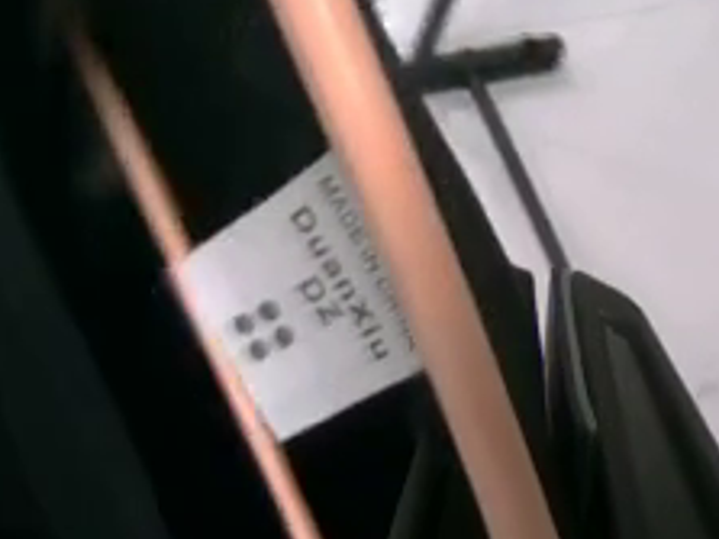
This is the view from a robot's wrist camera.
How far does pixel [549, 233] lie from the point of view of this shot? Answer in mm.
1228 mm

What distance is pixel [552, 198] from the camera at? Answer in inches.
49.4 in

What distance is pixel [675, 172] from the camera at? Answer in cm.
130.5 cm

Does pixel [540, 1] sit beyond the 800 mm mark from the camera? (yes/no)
yes

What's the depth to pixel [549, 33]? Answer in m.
1.298 m

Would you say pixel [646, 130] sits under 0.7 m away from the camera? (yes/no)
no

